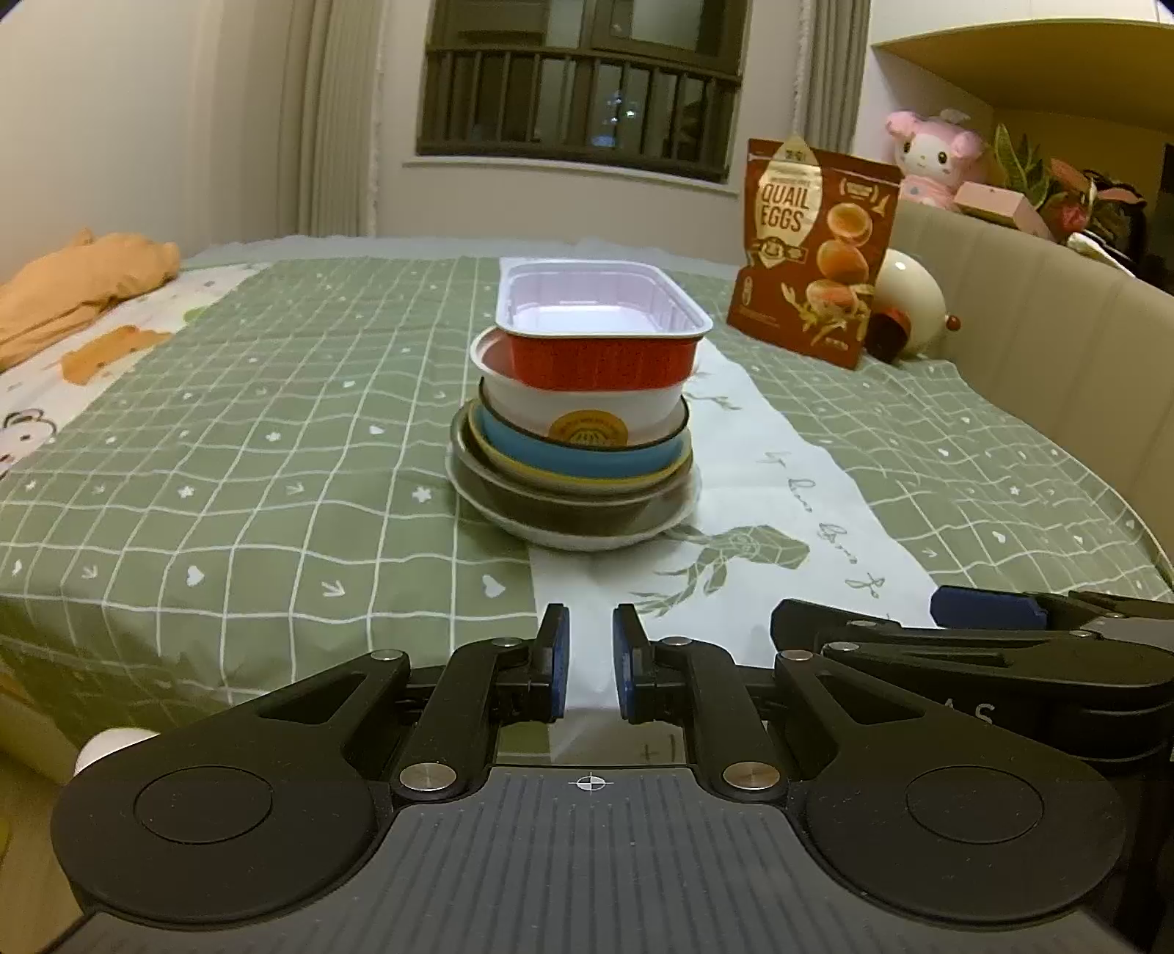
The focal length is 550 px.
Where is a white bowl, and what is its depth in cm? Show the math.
Position in the image: (629, 419)
Edge pixels: (478, 369), (672, 428)
Apparent span = √((672 - 478)² + (428 - 369)²) = 203 px
Real span ≈ 12.3 cm
Distance from the camera = focal length · real span / apparent span = 550 · 12.3 / 203 = 33.3 cm
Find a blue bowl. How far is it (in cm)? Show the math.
Position in the image: (560, 459)
Edge pixels: (482, 433), (675, 460)
Apparent span = √((675 - 482)² + (460 - 433)²) = 195 px
Real span ≈ 12.3 cm
Distance from the camera = focal length · real span / apparent span = 550 · 12.3 / 195 = 34.7 cm
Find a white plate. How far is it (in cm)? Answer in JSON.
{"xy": [544, 538], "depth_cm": 34.5}
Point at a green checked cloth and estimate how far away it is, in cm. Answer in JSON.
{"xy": [250, 518], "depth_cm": 33.7}
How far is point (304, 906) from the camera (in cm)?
3.6
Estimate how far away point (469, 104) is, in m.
2.00
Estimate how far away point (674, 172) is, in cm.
223.3
